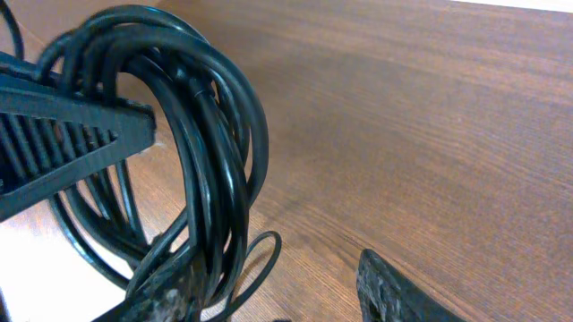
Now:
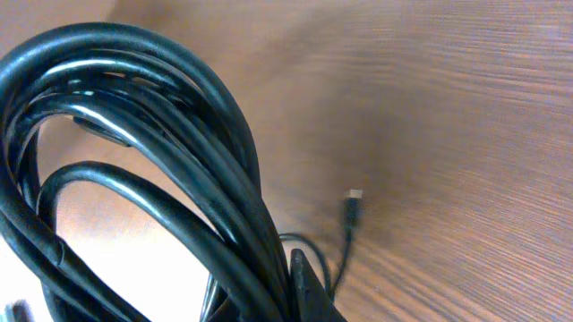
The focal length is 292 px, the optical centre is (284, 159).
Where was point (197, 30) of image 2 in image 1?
[258, 59]
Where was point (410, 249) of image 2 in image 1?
[476, 299]
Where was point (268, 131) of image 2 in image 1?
[336, 172]
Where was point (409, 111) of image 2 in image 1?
[475, 185]
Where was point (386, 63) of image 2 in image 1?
[454, 141]
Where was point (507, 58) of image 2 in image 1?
[555, 165]
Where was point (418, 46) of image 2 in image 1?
[482, 136]
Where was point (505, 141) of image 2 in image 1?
[556, 227]
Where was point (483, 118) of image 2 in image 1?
[537, 205]
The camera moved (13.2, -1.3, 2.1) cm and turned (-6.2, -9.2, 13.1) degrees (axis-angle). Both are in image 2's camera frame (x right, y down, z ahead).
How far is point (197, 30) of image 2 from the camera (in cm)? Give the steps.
In image 1: (258, 59)
Lens distortion: small
Without the rotation = (258, 59) rotated by (6.2, 9.2, -13.1) degrees = (278, 27)
Shift in x = 278 - 197 = 81 px
Pixels from centre = 278 - 284 = -6 px
Depth = (focal length · move right - pixels from centre · move ahead) / shift = (292 · 13.2 - (-6) · 2.1) / 81 = (3854.4 - (-12.6)) / 81 = 3867 / 81 = 47.7 cm
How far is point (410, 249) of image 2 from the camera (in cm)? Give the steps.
In image 1: (476, 299)
Lens distortion: small
Without the rotation = (476, 299) rotated by (6.2, 9.2, -13.1) degrees = (569, 222)
Shift in x = 569 - 410 = 159 px
Pixels from centre = 569 - 284 = 285 px
Depth = (focal length · move right - pixels from centre · move ahead) / shift = (292 · 13.2 - 285 · 2.1) / 159 = (3854.4 - 598.5) / 159 = 3255.9 / 159 = 20.5 cm
